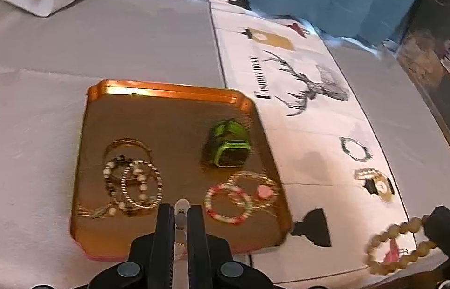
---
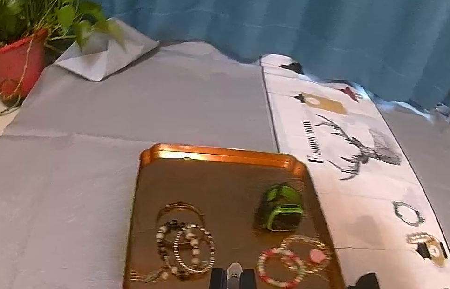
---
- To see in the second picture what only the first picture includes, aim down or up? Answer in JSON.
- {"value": "down"}
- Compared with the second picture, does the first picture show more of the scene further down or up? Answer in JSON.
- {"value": "down"}
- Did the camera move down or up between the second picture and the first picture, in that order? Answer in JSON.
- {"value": "down"}
